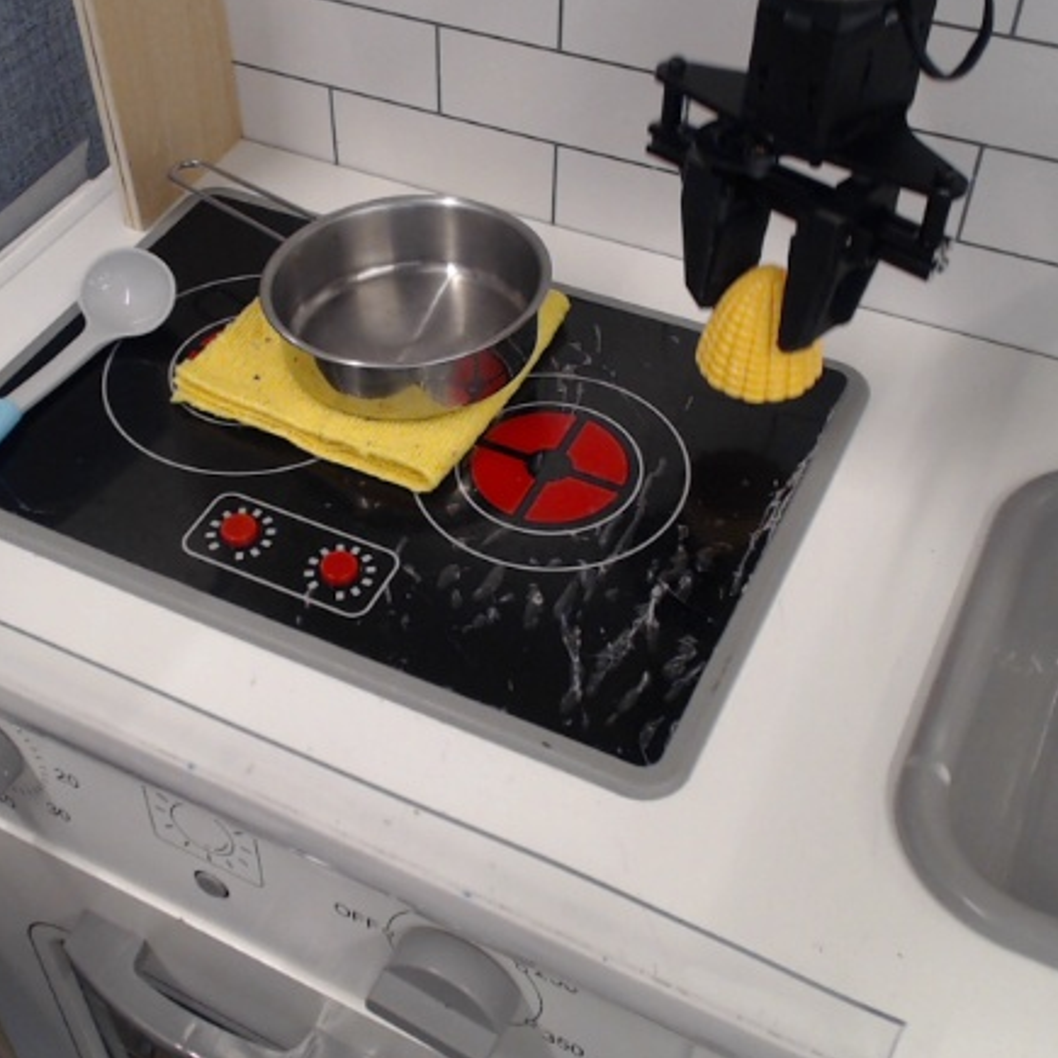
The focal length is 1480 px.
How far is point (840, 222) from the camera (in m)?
0.407
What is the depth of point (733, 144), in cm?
43.6
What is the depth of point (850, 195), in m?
0.411
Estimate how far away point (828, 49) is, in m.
0.388
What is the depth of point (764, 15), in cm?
39.8
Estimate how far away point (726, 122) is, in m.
0.439
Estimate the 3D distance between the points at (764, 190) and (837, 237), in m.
0.034
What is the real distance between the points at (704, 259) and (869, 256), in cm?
5.1
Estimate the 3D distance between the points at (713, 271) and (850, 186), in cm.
5.7
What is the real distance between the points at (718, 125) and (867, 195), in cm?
5.4
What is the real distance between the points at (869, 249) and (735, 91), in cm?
6.2
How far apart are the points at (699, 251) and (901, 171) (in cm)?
7.3
